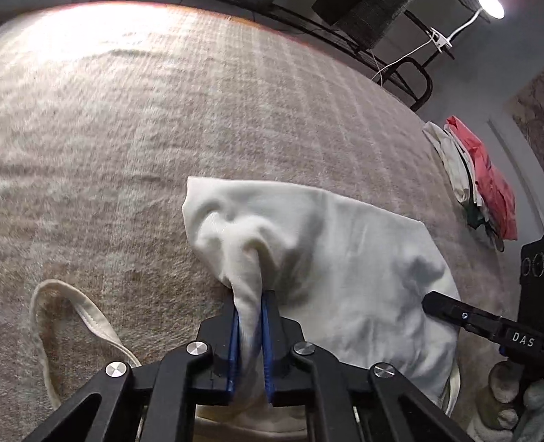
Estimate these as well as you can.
Question: Of point (443, 138) and point (444, 192), which one is farther from the camera? Return JSON.
Answer: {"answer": "point (443, 138)"}

Question: Given point (467, 185) and point (55, 113), return the one farther from the camera. Return JSON.
Answer: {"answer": "point (467, 185)"}

Question: At what distance from the camera does point (81, 117) appear? (Unit: cm) Return JSON.
Answer: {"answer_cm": 14.3}

